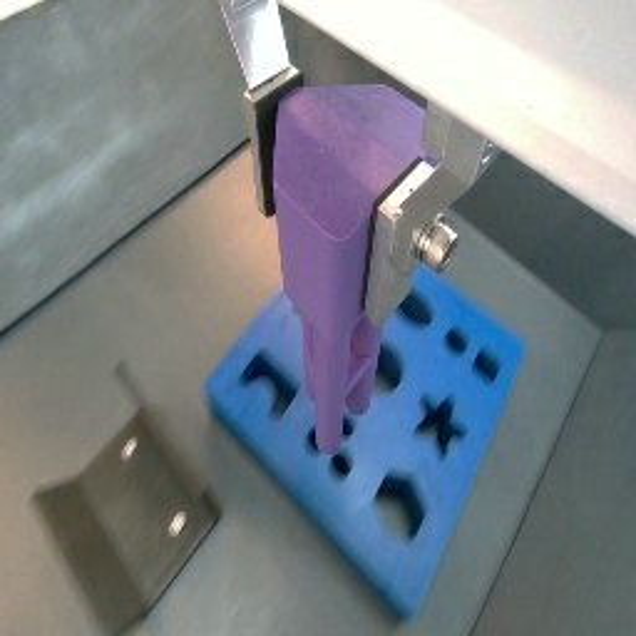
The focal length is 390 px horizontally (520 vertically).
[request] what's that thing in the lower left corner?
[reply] it's a bent grey metal bracket with two shiny round spots that look like screws or holes.
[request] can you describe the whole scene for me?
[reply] two metal gripper fingers are pinching a purple object with thin prongs pointing down. below it is a blue board with cutouts in different shapes, including a star and a hexagon. it all sits on a grey surface with grey walls around it, and there's a bent metal bracket off to the left.
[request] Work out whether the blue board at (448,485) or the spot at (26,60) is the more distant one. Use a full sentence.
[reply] Of the blue board at (448,485) and the spot at (26,60), the one farther from the camera is the spot at (26,60).
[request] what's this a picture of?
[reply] a metal gripper is holding a purple piece over a blue board with shaped holes in it, inside a grey bin or tray.
